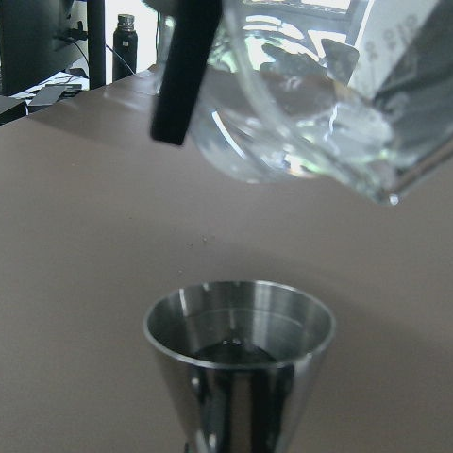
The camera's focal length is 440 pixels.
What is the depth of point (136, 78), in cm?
113.4
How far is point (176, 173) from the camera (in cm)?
72.0
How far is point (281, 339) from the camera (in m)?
0.123
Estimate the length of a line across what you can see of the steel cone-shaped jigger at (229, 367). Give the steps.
Physical span ≈ 3.6 cm
Edges: (160, 367), (318, 367)
Span in the image = 318 − 160 = 158 px
